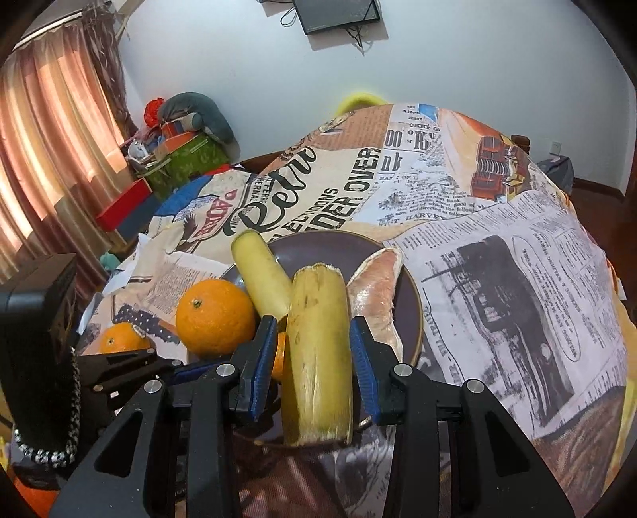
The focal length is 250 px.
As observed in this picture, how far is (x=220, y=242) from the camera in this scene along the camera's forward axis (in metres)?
0.306

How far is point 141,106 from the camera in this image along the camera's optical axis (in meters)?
1.389

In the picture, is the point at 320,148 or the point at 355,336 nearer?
the point at 355,336

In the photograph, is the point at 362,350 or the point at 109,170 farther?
the point at 109,170

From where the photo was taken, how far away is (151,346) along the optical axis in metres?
0.211

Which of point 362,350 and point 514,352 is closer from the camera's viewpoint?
point 362,350

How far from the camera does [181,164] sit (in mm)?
1258

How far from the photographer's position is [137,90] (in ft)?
4.156

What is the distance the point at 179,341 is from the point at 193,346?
68 mm

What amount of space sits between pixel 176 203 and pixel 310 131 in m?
0.910

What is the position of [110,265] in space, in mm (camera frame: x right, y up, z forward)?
(-1323, -10, 1226)

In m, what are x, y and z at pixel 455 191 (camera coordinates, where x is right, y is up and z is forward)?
(0.188, 0.095, 0.273)

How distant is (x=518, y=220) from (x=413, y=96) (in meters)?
1.207

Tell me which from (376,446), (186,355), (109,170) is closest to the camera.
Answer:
(376,446)

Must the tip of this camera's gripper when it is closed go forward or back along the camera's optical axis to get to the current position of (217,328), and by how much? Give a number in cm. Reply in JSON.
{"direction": "forward", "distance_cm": 2.9}

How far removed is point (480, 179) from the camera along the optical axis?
272mm

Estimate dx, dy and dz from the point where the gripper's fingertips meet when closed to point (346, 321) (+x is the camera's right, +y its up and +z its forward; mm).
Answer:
(19, 5, 5)

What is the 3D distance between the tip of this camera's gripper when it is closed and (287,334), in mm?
15

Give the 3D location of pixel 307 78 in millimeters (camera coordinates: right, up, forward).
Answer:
(-21, 1036, 1092)

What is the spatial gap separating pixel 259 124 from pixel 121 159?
3.442ft

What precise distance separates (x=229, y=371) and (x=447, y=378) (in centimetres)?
13.0

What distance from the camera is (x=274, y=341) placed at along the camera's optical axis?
0.106m

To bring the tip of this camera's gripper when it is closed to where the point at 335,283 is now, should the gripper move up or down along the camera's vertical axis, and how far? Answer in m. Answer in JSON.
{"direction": "up", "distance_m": 0.025}

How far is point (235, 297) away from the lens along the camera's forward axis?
0.175m

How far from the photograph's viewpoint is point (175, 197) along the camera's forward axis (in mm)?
893

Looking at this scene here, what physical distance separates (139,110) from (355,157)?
2.126m

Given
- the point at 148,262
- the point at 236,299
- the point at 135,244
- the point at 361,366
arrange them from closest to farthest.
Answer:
the point at 361,366, the point at 236,299, the point at 148,262, the point at 135,244
